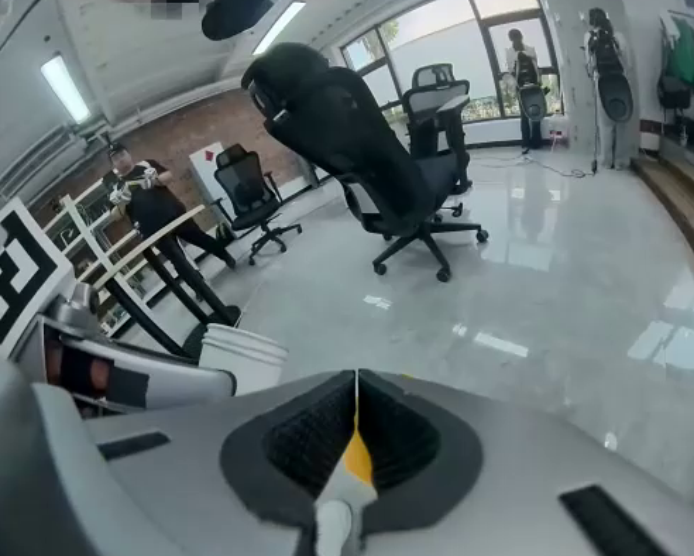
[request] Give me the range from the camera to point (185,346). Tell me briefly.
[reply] The depth of point (185,346) is 1.33 m.
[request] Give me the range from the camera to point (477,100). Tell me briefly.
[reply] The depth of point (477,100) is 2.33 m.
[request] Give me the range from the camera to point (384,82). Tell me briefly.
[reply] The depth of point (384,82) is 2.99 m.
